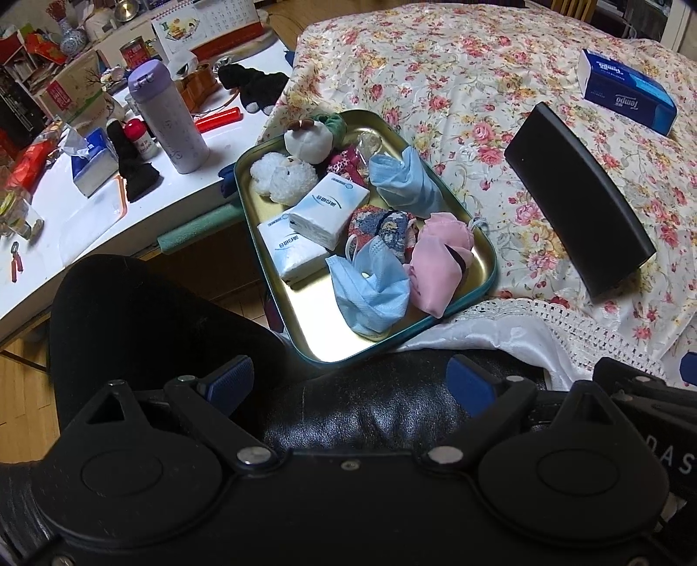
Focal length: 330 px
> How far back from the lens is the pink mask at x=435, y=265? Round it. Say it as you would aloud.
ten inches
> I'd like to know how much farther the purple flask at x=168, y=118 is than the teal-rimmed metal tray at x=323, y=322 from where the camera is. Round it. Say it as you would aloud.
two inches
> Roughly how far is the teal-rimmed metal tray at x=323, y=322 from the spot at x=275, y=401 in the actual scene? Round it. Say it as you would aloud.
three inches
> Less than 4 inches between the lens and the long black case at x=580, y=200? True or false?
false
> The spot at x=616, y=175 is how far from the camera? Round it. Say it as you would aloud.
ten inches
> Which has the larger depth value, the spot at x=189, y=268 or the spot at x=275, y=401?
the spot at x=189, y=268
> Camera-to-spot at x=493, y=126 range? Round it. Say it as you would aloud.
twelve inches
